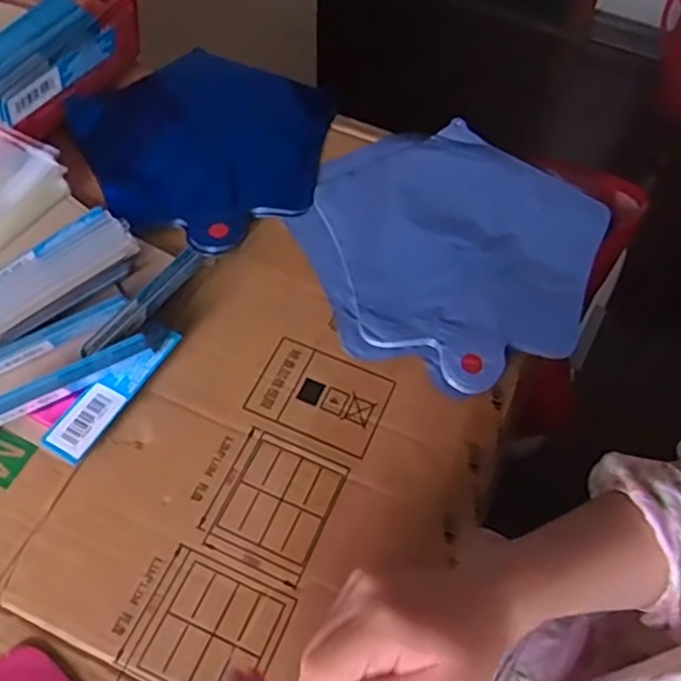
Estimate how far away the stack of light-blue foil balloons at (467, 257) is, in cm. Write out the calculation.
Edge pixels: (317, 182), (579, 336)
True span ≈ 24.8 cm
Apparent span = √((579 - 317)² + (336 - 182)²) = 304 px
Focal length ≈ 690 px
Depth = focal length · true span / apparent span = 690 · 24.8 / 304 = 56.3 cm
